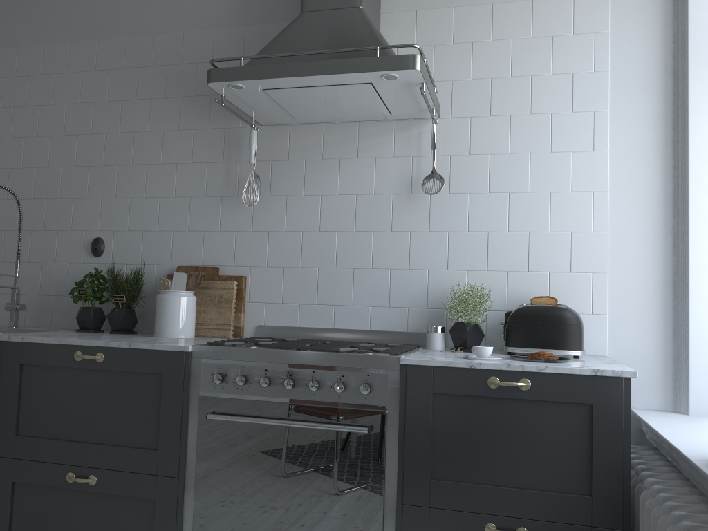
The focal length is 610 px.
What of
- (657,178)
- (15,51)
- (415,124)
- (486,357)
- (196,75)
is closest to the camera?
(486,357)

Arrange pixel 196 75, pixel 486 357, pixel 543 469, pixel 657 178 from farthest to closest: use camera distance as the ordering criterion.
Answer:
pixel 196 75
pixel 657 178
pixel 486 357
pixel 543 469

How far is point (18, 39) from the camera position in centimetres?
332

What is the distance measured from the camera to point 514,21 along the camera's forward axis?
8.66 ft

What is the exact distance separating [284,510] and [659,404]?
1.49m

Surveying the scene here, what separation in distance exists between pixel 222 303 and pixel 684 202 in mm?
1969

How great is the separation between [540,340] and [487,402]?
17.9 inches

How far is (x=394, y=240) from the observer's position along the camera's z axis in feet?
8.87

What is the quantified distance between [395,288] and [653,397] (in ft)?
3.65

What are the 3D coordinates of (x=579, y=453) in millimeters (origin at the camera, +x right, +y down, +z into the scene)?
(695, 578, 1889)

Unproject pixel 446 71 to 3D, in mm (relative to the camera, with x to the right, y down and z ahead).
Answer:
(409, -854, 2700)

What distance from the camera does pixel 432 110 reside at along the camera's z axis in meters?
2.58

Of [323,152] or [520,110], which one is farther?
[323,152]

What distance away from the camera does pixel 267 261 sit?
2854mm

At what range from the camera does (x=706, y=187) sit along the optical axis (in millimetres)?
2323

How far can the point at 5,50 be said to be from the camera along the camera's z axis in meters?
3.33

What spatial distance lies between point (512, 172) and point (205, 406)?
1.56m

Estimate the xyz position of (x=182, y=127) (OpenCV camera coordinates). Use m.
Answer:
(-0.85, -0.68, 3.02)

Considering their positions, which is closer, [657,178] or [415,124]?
[657,178]

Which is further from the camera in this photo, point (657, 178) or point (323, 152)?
point (323, 152)

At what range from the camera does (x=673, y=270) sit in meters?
2.41

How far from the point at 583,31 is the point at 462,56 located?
0.50 meters

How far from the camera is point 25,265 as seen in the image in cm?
320
